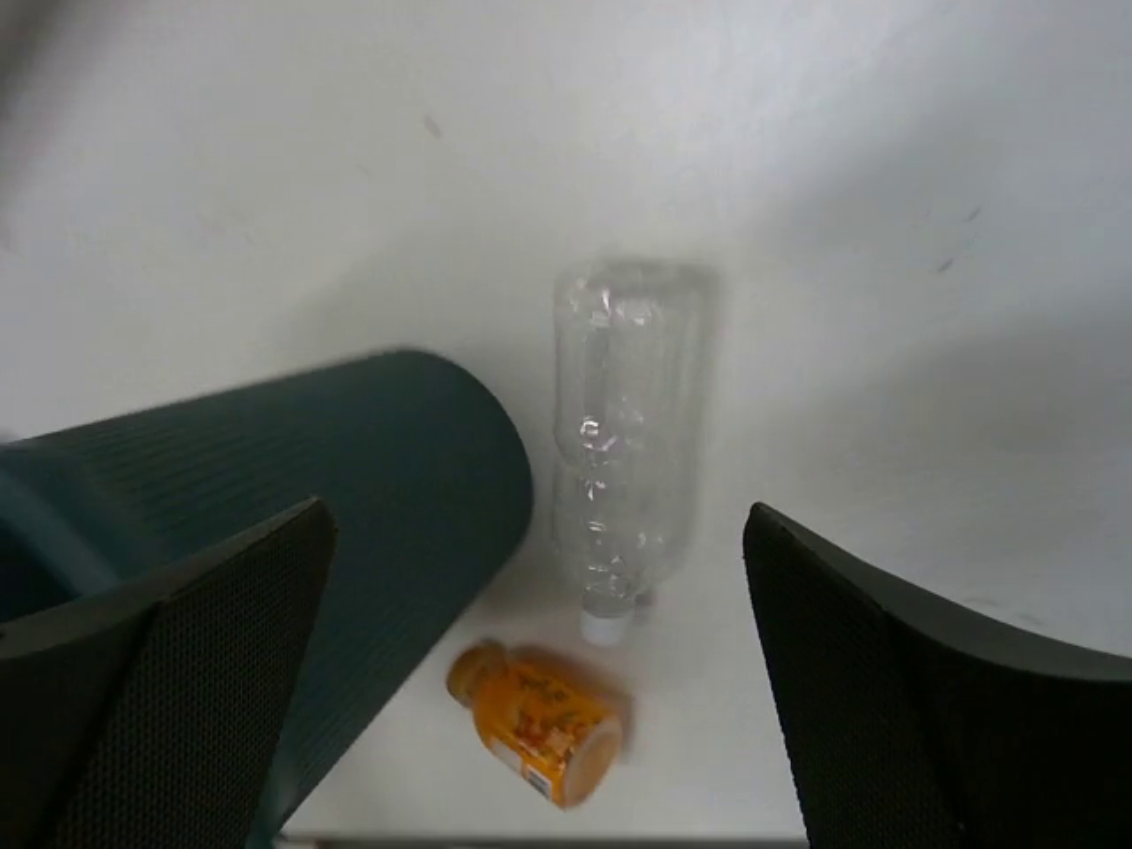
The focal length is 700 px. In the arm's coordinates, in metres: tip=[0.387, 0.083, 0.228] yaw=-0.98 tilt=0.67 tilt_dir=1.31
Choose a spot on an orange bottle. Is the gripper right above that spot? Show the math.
Orange bottle: pixel (540, 720)
Spot straight below the gripper: (767, 312)
Error right in the picture ≈ -0.095 m
Error up in the picture ≈ -0.252 m
Picture right, in the arm's axes = (cos(yaw), sin(yaw)) = (cos(-0.98), sin(-0.98)) = (0.557, -0.830)
Picture up, in the arm's axes = (-sin(yaw), cos(yaw)) = (0.830, 0.557)
Move = error right × picture right + error up × picture up = -0.095 × (0.557, -0.830) + (-0.252) × (0.830, 0.557) = (-0.262, -0.062) m
New position = tip + move = (0.387, 0.083) + (-0.262, -0.062) = (0.125, 0.021) m
Distance to move = √((-0.262)² + (-0.062)²) = 0.269 m
Lined up (within 0.02 m)? 0.269 ≥ 0.02, so no
